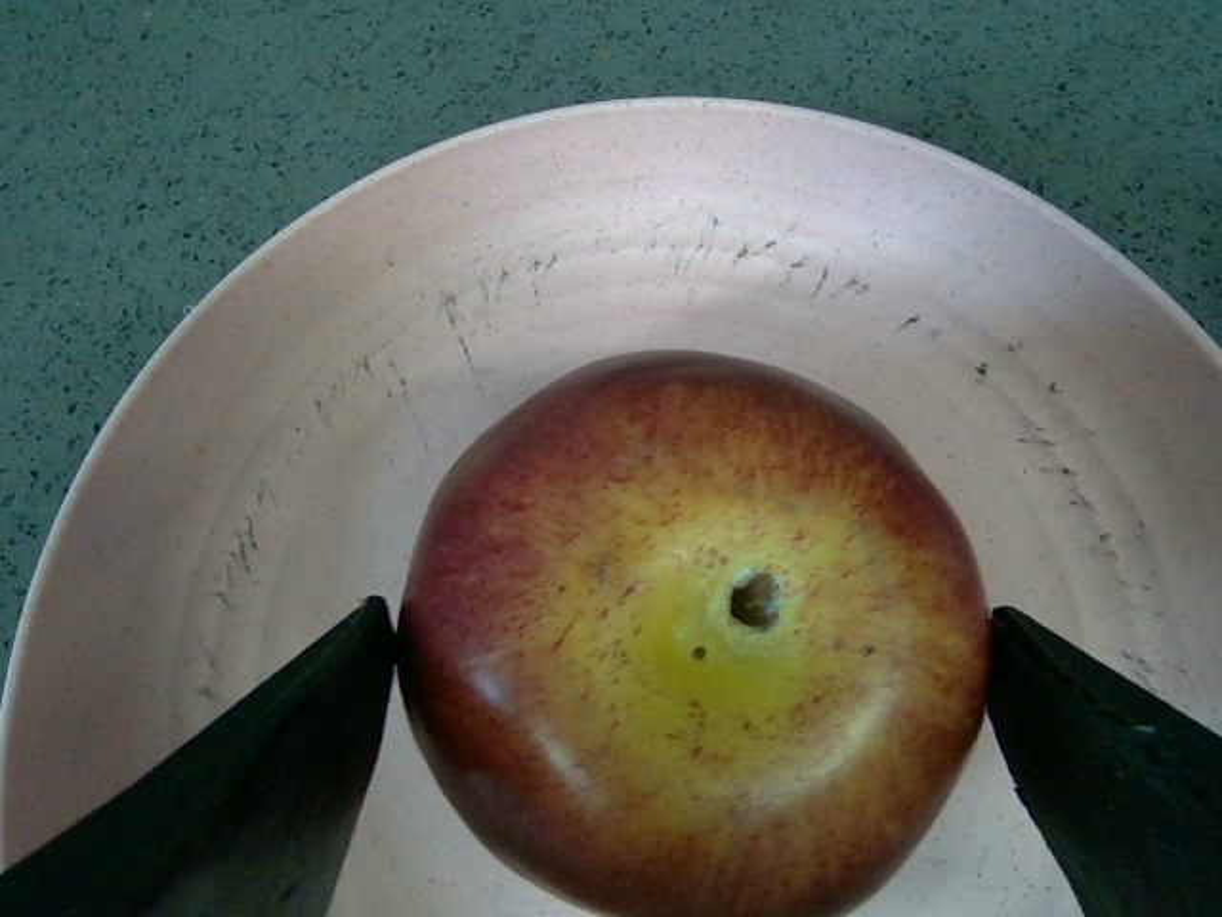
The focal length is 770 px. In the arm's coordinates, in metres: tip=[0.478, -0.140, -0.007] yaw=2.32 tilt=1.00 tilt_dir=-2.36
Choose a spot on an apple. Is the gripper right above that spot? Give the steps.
Apple: pixel (692, 652)
Where the gripper would land: (676, 630)
Gap right in the image ≈ 0.000 m
Gap up in the image ≈ -0.008 m
Image right, in the arm's axes = (cos(yaw), sin(yaw)) = (cos(2.32), sin(2.32)) = (-0.681, 0.732)
Image up, in the arm's axes = (-sin(yaw), cos(yaw)) = (-0.732, -0.681)
Move = gap right × image right + gap up × image up = 0.000 × (-0.681, 0.732) + (-0.008) × (-0.732, -0.681) = (0.006, 0.005) m
Goal = tip + move = (0.478, -0.140) + (0.006, 0.005) = (0.484, -0.135) m
Distance to move = √(0.006² + 0.005²) = 0.008 m
Lined up (within 0.02 m)? 0.008 < 0.02, so yes
